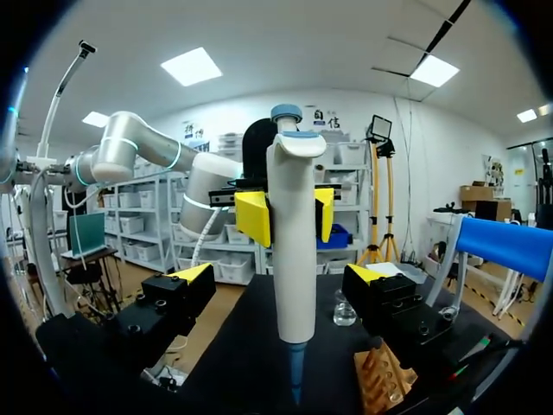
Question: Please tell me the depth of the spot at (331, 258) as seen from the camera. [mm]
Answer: 2154

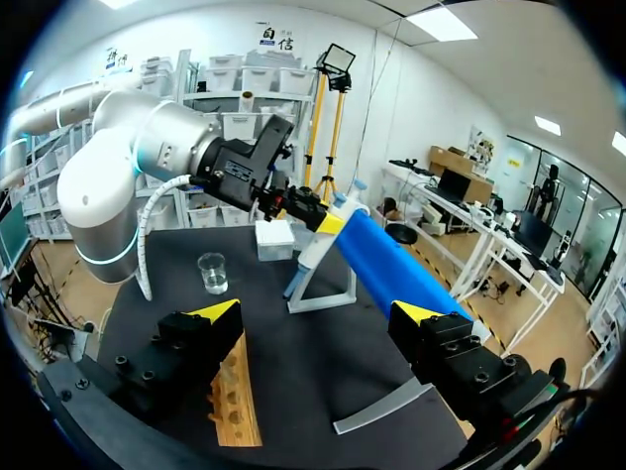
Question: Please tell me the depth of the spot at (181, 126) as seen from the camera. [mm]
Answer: 170

